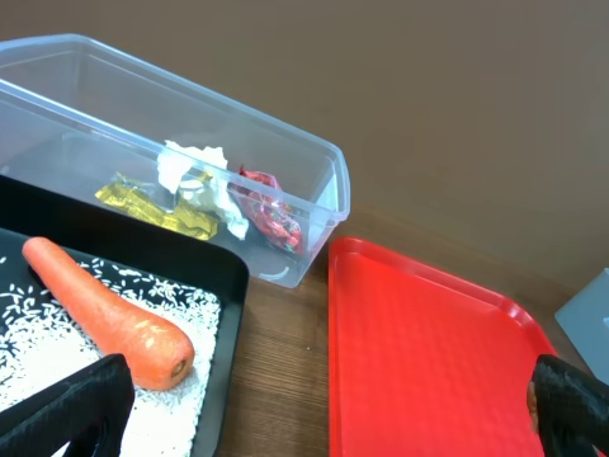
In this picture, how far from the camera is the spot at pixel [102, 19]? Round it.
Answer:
approximately 52 centimeters
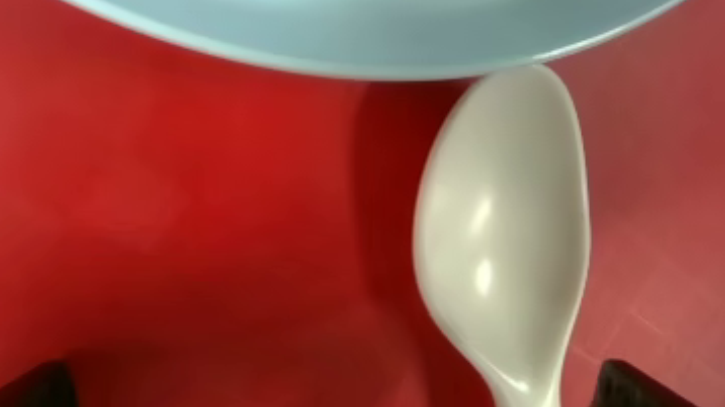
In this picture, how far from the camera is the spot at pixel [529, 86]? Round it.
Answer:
approximately 10 centimeters
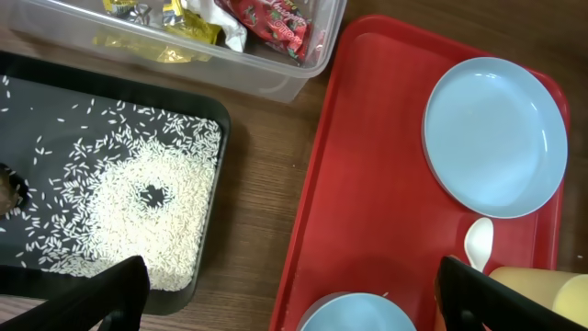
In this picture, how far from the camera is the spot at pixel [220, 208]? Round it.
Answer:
approximately 29 centimeters
